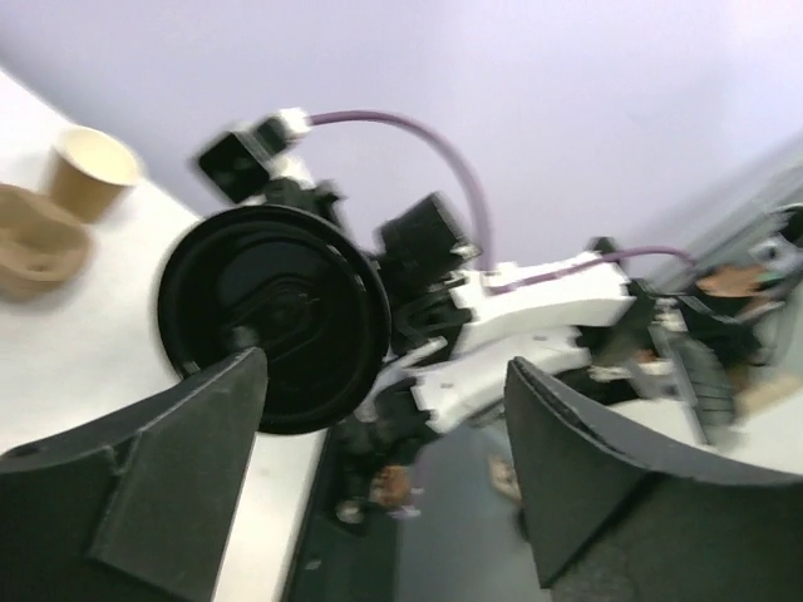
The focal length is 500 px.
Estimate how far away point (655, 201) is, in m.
0.765
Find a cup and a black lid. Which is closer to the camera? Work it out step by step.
Cup: at (95, 168), depth ≈ 56.6 cm
Black lid: at (266, 276), depth ≈ 19.6 cm
Depths: 19.6 < 56.6
Answer: black lid
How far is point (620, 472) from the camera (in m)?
0.070
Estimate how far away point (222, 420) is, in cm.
11.6
